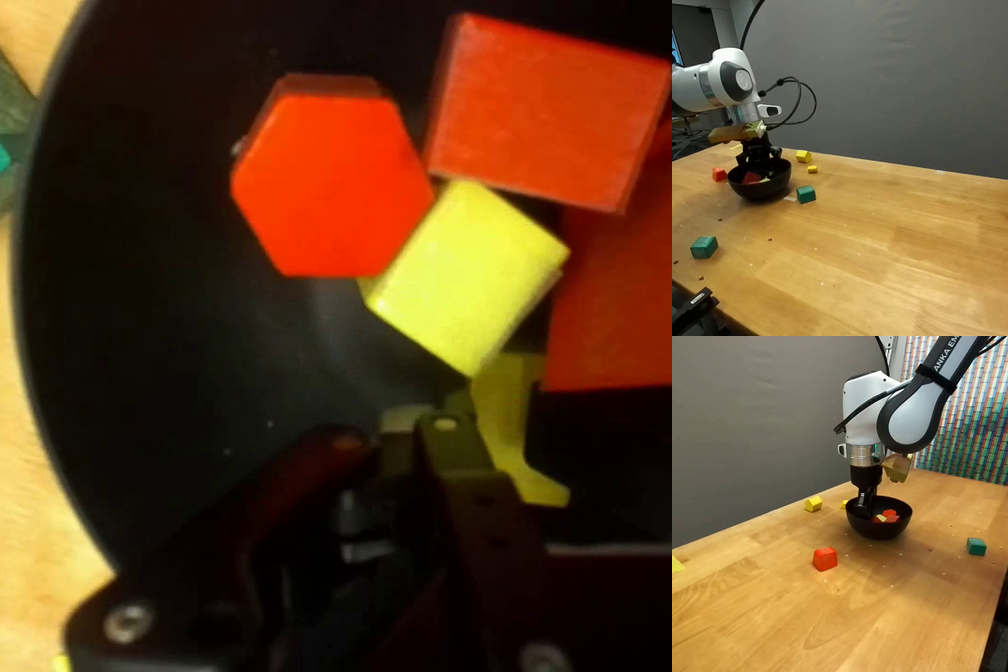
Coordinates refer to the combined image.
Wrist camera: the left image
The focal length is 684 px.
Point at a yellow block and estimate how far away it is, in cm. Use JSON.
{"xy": [468, 276], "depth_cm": 13.7}
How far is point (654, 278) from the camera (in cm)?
12.9
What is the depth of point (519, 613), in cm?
7.3
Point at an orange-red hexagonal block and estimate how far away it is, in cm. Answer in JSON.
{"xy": [339, 191], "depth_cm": 12.8}
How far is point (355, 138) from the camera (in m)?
0.123
